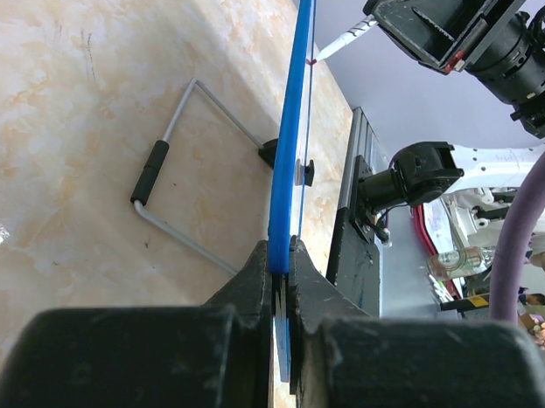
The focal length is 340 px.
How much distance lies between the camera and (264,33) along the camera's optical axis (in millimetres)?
488

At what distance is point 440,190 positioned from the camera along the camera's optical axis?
501 mm

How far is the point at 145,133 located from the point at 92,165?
53 mm

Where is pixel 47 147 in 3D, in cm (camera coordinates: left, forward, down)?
(12.1, 18.5, -3.1)

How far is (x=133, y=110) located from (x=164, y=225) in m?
0.086

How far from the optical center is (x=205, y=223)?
10.45 inches

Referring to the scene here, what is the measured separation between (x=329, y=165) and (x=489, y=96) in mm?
489

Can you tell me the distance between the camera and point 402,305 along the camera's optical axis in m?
0.601

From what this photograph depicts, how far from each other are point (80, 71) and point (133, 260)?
0.125 m

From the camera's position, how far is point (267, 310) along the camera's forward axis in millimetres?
77

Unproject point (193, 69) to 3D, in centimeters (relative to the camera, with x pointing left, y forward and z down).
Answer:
(7.3, 31.8, -12.5)

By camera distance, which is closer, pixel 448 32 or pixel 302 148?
pixel 448 32

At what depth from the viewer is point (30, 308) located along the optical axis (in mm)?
155

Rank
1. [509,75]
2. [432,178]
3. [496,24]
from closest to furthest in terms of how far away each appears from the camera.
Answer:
[496,24] → [509,75] → [432,178]

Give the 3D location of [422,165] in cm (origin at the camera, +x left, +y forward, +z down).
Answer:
(-22.6, 50.6, -5.8)

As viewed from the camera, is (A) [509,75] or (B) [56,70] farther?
(A) [509,75]

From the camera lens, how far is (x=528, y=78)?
0.331m

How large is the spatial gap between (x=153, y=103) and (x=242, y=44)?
206 mm

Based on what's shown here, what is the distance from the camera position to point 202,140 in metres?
0.296

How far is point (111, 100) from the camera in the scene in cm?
23.0

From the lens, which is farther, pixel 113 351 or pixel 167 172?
pixel 167 172

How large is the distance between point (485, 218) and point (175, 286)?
1.614 m

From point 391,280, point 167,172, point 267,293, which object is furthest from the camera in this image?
point 391,280
